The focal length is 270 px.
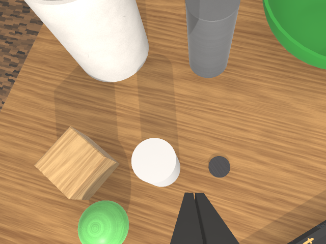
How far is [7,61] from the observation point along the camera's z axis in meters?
1.383

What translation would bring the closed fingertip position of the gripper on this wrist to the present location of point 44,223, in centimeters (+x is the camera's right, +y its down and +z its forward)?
(-12.1, 5.4, 11.7)

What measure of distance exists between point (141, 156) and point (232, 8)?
4.87 inches

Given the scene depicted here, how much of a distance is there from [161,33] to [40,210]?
0.210m

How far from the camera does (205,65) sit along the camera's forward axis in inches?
9.64

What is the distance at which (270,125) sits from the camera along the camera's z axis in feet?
0.810

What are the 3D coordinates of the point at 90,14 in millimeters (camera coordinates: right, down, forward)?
(-49, -73, 185)

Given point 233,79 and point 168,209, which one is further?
point 233,79

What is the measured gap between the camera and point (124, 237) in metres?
0.214

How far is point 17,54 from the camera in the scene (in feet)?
4.554

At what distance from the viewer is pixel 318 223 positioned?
0.718 feet

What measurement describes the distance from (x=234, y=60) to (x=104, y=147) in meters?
0.155

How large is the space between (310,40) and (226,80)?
0.303ft

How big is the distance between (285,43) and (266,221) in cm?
15.0

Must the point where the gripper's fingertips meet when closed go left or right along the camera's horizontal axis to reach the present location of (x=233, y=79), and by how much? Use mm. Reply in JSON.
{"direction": "right", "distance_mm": 55}

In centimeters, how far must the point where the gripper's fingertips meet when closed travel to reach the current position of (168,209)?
11.5

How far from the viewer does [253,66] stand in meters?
0.266

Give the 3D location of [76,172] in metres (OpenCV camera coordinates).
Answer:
(-0.067, 0.040, 0.214)

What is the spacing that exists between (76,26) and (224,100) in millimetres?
145

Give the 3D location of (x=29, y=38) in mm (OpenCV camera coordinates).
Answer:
(-676, -424, 1408)

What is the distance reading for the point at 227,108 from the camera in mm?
257

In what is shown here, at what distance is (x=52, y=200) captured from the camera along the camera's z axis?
252 millimetres
